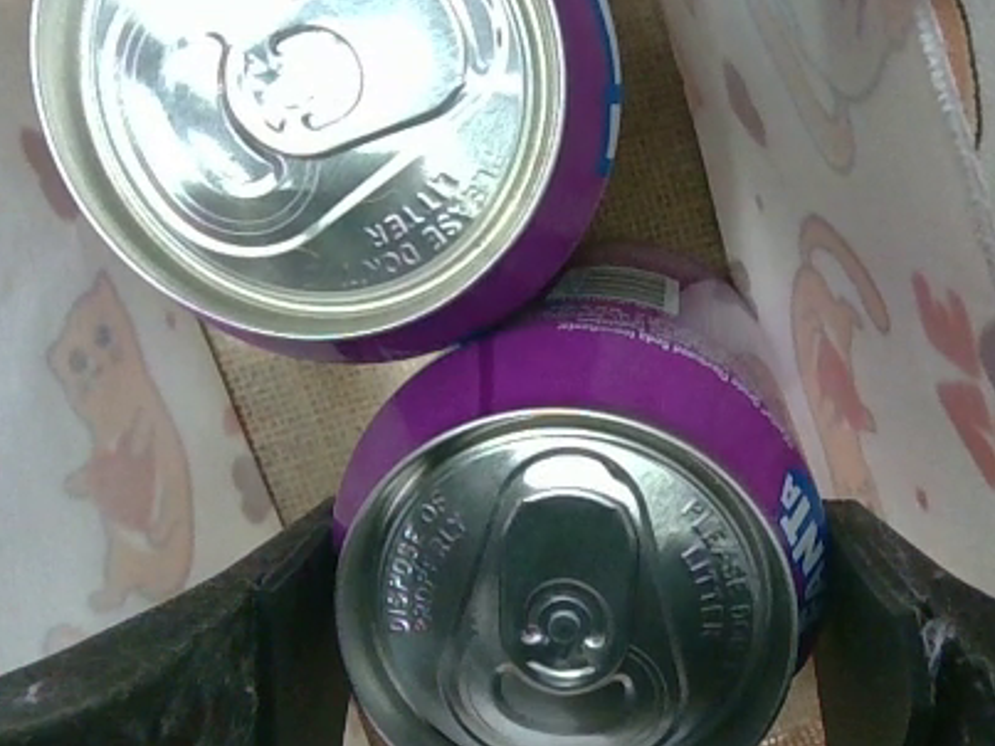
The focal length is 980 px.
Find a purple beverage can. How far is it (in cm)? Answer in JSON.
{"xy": [324, 55], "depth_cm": 9.6}
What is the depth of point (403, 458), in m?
0.107
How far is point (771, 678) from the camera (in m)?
0.113
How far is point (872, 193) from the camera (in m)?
0.115
